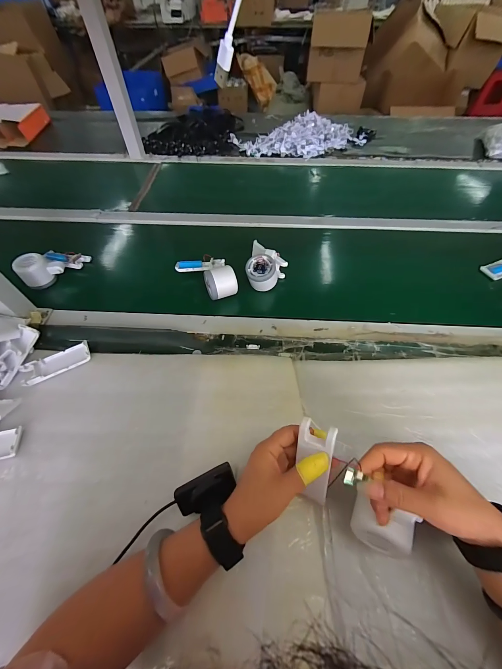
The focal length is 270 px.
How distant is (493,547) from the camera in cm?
23.9

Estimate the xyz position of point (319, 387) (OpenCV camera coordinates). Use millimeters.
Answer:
(109, 85, 428)

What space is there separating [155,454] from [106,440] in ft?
0.249

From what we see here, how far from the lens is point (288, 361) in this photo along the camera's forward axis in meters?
0.446

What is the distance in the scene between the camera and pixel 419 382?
43.6 cm

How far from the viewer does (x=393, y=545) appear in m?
0.266

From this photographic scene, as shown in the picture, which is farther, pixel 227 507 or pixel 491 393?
pixel 491 393

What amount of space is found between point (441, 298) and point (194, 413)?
651 mm

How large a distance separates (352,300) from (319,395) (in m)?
0.453

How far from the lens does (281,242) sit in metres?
0.822

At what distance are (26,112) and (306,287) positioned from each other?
1.209 m

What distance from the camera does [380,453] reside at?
27.1cm

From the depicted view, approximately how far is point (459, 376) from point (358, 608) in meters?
0.352

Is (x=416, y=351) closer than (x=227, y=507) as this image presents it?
No

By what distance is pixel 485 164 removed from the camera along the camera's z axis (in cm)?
85.3

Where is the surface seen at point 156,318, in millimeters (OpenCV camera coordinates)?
(-177, -31, 500)

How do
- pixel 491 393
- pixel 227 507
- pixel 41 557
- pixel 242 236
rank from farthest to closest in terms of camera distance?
pixel 242 236 > pixel 491 393 > pixel 41 557 > pixel 227 507

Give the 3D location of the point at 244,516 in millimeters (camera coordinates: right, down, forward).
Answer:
(-6, 180, 265)

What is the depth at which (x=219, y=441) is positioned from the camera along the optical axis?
0.372 metres

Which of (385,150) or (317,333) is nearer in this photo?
(317,333)

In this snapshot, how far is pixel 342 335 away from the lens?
484mm

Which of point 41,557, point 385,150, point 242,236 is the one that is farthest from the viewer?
point 385,150

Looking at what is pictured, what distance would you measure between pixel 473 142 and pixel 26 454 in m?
1.510
